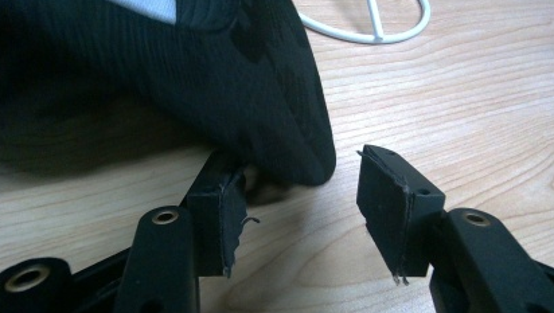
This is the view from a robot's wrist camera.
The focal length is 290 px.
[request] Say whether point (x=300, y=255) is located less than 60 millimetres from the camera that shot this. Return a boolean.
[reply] false
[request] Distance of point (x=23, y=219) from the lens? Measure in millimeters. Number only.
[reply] 113
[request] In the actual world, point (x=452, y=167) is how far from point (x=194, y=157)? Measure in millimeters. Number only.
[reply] 135
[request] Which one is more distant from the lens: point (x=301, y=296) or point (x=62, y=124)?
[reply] point (x=62, y=124)
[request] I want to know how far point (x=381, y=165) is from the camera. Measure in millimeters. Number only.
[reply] 88
